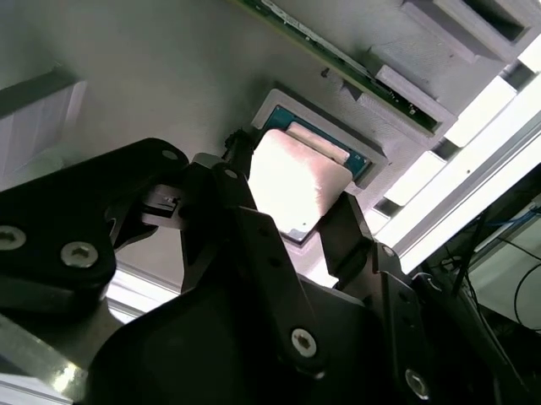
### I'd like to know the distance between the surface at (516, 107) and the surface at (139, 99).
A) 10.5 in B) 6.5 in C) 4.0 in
B

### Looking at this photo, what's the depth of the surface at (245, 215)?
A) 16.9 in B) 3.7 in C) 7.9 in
B

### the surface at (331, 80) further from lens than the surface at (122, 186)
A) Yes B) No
A

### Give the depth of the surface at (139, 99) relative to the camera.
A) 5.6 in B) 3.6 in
A

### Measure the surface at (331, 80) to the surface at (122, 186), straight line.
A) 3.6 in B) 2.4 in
A

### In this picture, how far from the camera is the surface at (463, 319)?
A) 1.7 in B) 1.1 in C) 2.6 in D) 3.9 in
D

